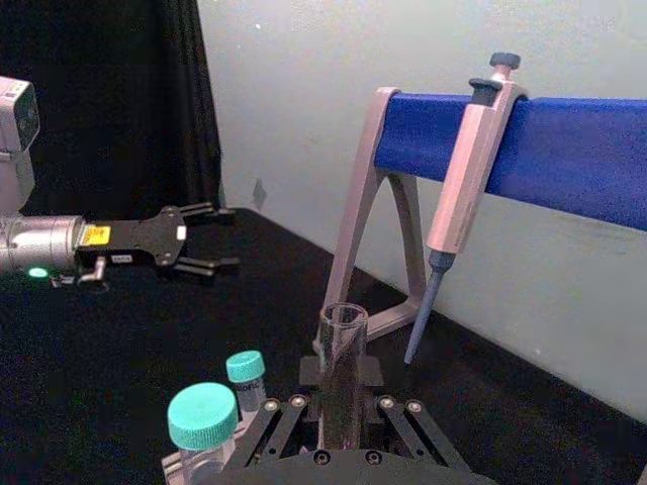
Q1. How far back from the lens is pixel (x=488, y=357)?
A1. Around 43 centimeters.

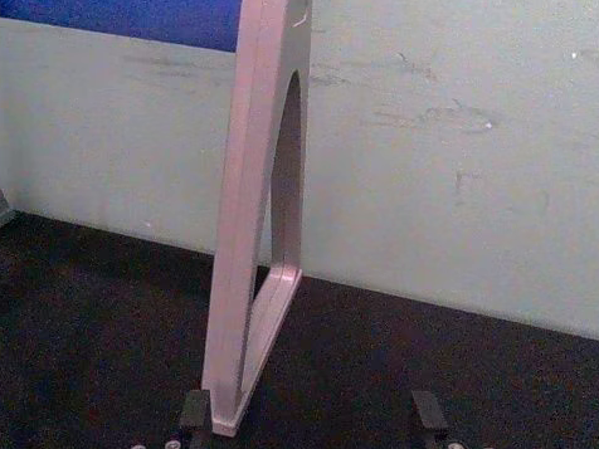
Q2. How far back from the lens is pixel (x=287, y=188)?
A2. Around 35 centimeters.

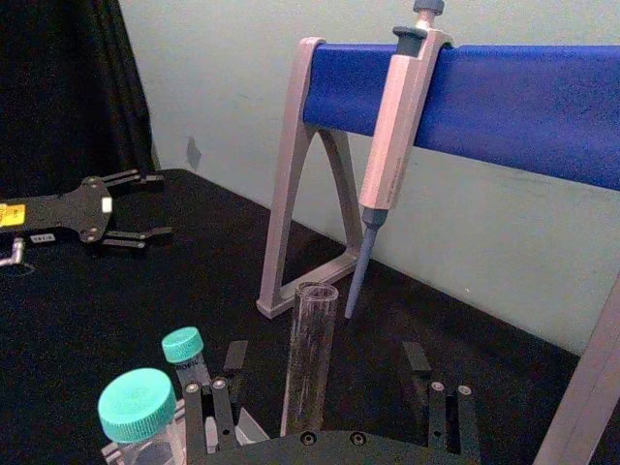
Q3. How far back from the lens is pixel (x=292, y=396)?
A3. Around 16 centimeters.

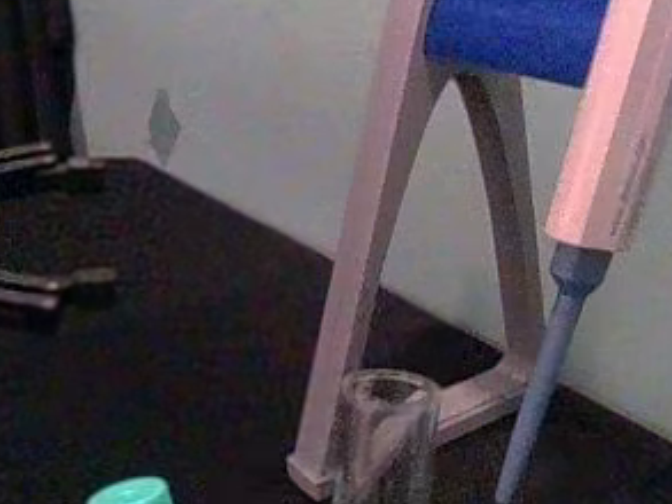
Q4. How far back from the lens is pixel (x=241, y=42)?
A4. Around 73 centimeters.

